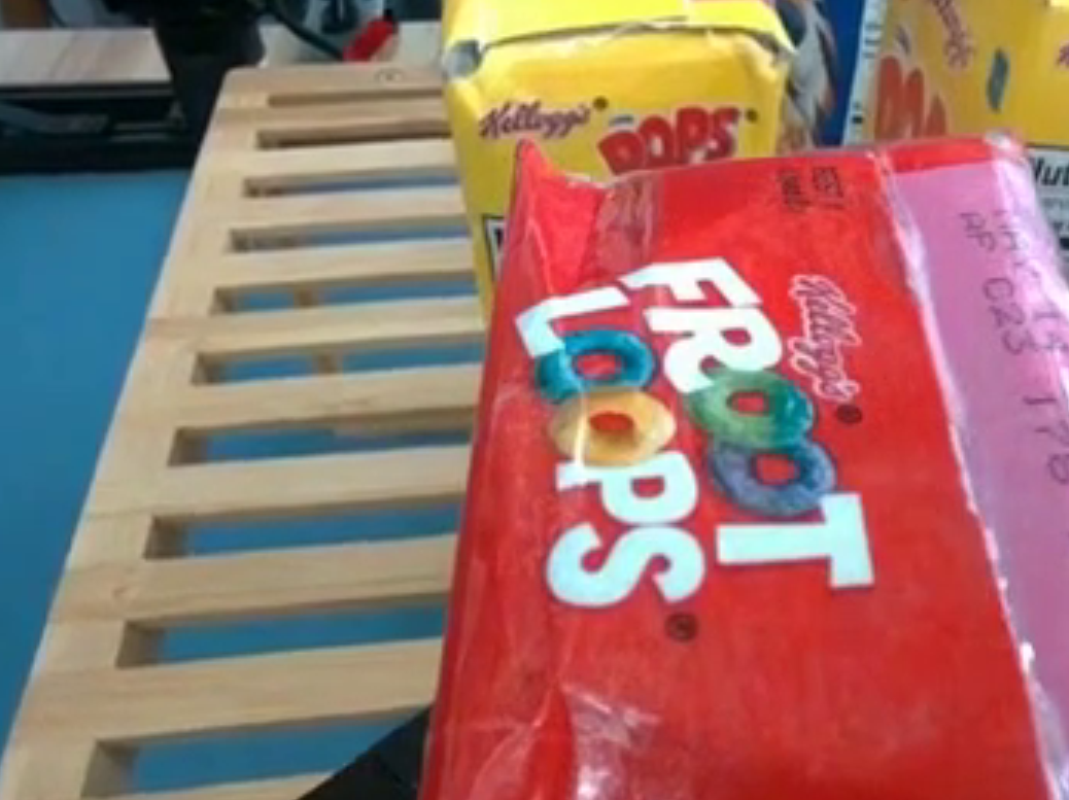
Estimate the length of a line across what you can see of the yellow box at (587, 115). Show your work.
Actual span ~ 4.0 cm
Edges: (456, 136), (785, 85)
Span in pixels = sqrt((785 - 456)**2 + (136 - 85)**2) = 333 px
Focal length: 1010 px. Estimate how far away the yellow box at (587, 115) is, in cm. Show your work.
Depth = focal length * actual span / span in pixels = 1010 * 4.0 / 333 = 12.1 cm
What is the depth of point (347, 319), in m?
0.263
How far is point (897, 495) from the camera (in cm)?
7.0
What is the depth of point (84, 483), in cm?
44.5
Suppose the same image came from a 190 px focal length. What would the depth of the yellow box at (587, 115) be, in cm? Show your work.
Depth = focal length * actual span / span in pixels = 190 * 4.0 / 333 = 2.3 cm
